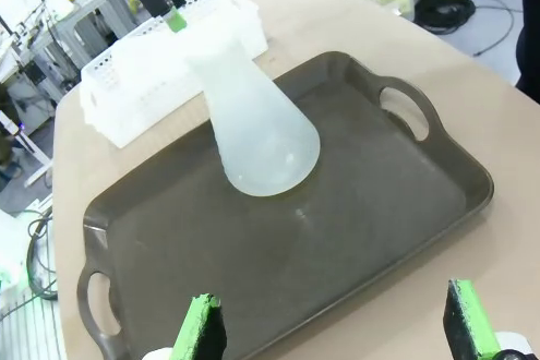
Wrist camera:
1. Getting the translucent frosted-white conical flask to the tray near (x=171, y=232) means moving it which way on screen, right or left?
left
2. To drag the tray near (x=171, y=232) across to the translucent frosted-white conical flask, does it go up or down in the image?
up
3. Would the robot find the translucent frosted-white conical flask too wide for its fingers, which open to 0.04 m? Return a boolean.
True
